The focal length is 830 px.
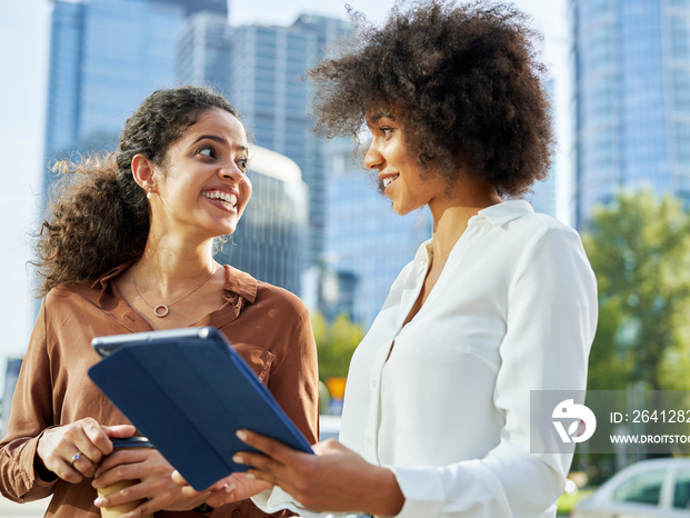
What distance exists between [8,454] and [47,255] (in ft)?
2.73

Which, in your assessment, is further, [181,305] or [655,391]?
[655,391]

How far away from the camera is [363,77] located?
2.38 meters

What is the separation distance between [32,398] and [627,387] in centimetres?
4121

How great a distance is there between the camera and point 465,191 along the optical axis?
225 cm

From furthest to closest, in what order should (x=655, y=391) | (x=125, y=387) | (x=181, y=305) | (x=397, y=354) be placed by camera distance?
(x=655, y=391) → (x=181, y=305) → (x=397, y=354) → (x=125, y=387)

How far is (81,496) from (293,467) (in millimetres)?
1392

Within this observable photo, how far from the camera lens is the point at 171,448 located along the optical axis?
1.79 meters

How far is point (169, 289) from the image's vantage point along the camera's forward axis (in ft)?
10.1

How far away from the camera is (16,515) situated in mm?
18664

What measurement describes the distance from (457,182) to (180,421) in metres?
0.99

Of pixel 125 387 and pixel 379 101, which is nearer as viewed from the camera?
pixel 125 387

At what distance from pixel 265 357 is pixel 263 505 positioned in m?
0.67

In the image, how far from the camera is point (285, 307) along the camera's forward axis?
303cm

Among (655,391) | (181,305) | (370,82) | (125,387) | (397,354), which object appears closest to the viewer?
(125,387)

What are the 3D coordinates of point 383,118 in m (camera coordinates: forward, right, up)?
(2.30, 0.11, 0.39)

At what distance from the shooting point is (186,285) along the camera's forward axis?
309 cm

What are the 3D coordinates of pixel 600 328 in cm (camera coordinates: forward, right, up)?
(3871, 1203, -327)

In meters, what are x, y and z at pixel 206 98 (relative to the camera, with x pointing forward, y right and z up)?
(3.19, -0.54, 0.62)

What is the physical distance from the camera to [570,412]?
176cm

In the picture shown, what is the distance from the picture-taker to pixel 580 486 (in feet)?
132

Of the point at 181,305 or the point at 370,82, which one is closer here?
the point at 370,82

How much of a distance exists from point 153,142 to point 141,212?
0.97 ft
